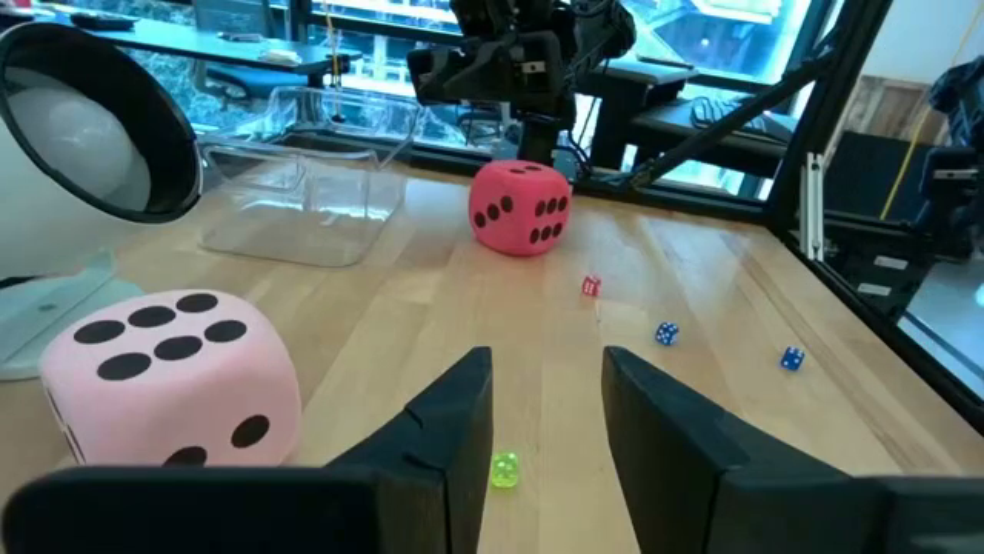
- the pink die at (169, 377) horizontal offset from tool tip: 14.9 cm to the left
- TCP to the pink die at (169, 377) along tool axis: 8.6 cm
